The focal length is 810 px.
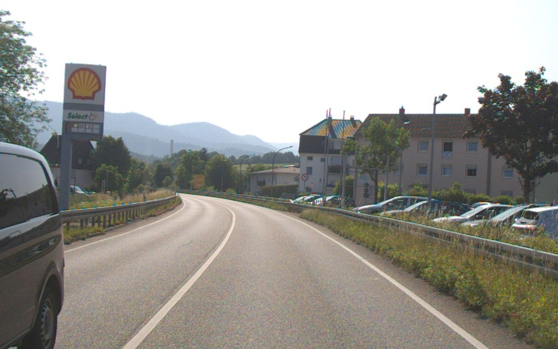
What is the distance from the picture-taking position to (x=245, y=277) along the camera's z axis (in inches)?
575

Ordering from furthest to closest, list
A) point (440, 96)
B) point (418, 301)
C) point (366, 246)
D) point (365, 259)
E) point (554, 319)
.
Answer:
point (440, 96) > point (366, 246) > point (365, 259) > point (418, 301) > point (554, 319)

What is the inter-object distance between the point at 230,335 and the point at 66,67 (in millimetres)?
32175

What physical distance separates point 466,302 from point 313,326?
3.05 m

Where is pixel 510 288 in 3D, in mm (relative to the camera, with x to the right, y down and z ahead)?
(2961, 1393, 10259)

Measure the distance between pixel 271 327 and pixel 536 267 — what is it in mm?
3391

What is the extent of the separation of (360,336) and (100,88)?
32.0 metres

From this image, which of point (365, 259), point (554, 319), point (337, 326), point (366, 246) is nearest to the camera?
point (554, 319)

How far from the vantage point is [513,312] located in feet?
30.4

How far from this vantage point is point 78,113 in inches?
1521

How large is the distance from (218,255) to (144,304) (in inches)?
335

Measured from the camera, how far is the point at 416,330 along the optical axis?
9.22 metres

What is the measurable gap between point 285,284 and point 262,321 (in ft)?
13.2

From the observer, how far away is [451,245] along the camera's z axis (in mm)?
14344

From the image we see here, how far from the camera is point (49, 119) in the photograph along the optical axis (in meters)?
72.0

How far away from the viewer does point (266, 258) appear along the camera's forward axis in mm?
18947

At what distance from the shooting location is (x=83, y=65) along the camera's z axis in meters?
38.7

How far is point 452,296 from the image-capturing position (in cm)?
1232

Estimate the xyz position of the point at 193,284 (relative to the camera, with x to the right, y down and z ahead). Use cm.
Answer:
(-142, 174, 1351)

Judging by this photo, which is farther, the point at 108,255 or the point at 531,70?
the point at 531,70

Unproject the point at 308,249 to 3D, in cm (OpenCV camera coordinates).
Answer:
(81, 195, 2205)

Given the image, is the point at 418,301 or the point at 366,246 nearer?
the point at 418,301

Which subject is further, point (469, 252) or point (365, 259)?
point (365, 259)
